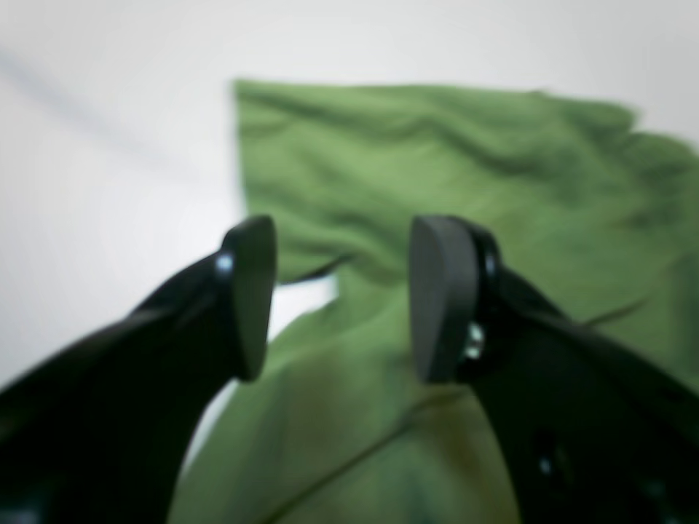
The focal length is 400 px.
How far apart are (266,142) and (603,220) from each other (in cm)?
21.0

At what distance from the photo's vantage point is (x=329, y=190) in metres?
0.232

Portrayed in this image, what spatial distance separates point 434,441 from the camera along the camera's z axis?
0.640 feet

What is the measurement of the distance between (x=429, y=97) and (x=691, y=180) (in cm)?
17.4

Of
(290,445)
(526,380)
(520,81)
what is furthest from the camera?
(520,81)

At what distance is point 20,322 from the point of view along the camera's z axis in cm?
20.8

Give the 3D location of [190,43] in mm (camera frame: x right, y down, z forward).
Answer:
(-105, -144, 261)

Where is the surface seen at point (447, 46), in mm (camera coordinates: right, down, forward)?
(67, -148, 273)

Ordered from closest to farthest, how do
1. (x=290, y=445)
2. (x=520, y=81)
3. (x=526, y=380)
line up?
(x=526, y=380), (x=290, y=445), (x=520, y=81)

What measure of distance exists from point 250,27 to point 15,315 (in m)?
0.226

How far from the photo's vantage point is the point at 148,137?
24.0 centimetres

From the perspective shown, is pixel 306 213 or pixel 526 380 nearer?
pixel 526 380

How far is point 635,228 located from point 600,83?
0.107 m

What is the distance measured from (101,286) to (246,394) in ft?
0.330

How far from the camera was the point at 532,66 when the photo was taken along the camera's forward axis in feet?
0.893

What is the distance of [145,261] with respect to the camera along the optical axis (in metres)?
0.221

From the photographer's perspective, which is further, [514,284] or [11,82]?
[11,82]

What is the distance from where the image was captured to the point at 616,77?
274 mm

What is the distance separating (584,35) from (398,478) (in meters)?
0.318

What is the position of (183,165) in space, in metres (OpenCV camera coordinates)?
(-0.100, -0.058, 0.237)

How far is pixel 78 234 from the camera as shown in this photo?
22.2 cm

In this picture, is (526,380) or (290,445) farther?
(290,445)

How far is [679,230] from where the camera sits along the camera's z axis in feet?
0.787
